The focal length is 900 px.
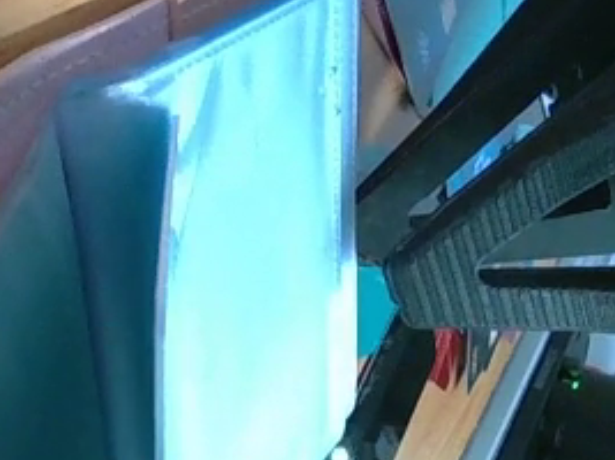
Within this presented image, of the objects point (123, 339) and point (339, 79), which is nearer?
point (123, 339)

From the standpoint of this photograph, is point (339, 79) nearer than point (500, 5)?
Yes

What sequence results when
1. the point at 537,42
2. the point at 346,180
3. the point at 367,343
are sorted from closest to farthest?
the point at 346,180, the point at 537,42, the point at 367,343

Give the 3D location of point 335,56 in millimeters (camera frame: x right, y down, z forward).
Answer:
(4, -30, 158)

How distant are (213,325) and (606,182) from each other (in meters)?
0.110

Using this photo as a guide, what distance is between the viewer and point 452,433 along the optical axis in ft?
1.166

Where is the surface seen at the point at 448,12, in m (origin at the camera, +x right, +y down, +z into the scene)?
(0.034, -0.054, 0.234)

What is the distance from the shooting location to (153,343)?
4.39 inches

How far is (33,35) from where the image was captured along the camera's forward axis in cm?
10.2

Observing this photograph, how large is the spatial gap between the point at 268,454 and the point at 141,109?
0.252 feet

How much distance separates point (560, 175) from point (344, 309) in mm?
45

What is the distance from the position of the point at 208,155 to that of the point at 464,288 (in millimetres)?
65

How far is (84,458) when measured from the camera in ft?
0.377

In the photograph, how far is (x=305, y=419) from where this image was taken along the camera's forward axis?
0.559ft

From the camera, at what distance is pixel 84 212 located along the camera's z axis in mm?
108

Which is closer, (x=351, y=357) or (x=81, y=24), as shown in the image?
(x=81, y=24)

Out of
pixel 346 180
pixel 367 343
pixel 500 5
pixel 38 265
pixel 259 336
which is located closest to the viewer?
pixel 38 265

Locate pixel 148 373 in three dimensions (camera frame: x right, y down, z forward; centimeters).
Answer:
(-2.0, 1.8, 11.2)

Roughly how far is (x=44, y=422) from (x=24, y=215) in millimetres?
26

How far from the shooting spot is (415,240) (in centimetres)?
17.0

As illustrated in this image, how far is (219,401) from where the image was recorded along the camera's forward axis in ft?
0.457

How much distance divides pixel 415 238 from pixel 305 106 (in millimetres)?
36

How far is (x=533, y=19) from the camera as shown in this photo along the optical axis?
20.1 cm
